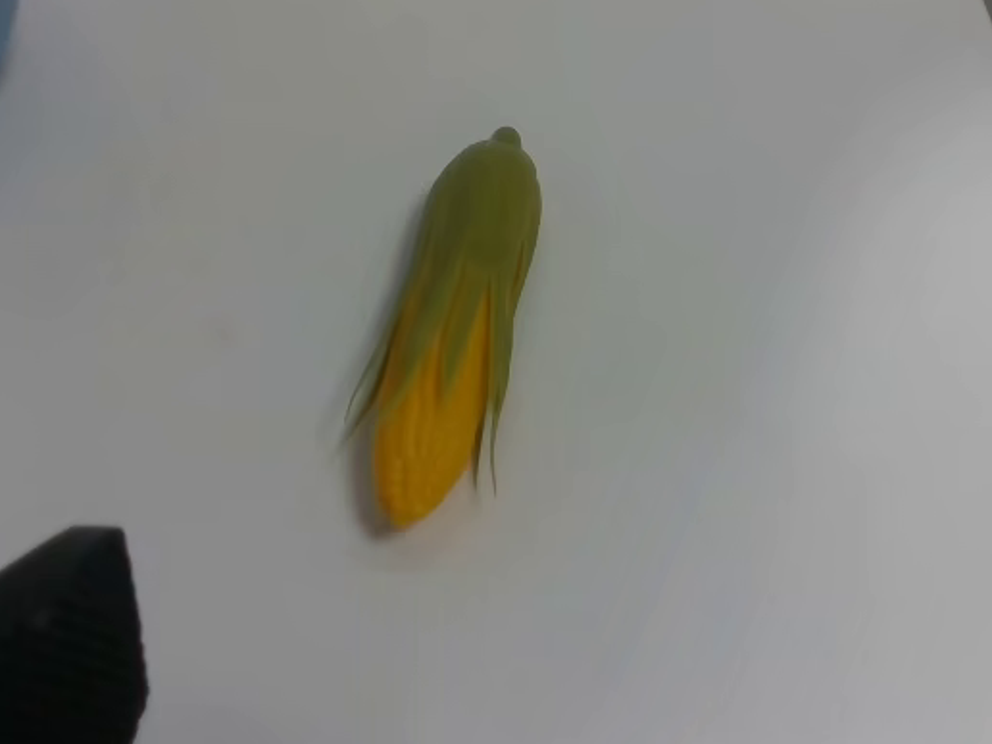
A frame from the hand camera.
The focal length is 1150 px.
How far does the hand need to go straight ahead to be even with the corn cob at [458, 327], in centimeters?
29.6
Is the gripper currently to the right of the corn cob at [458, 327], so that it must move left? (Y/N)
Y
